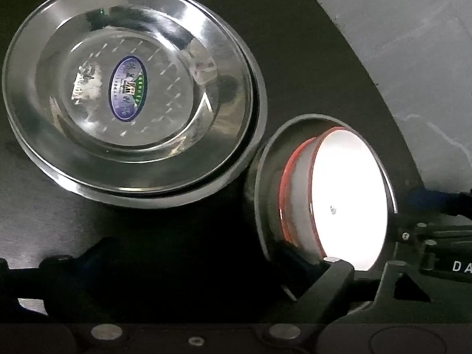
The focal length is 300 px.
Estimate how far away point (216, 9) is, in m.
0.254
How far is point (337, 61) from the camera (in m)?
0.298
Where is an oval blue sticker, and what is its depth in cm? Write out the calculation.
Location: (128, 89)
Edges: (109, 89), (147, 89)
Span in pixels = 147 - 109 = 38 px
Real span ~ 2.5 cm
Distance = focal length * real span / span in pixels = 300 * 2.5 / 38 = 19.7 cm
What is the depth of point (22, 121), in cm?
13.6
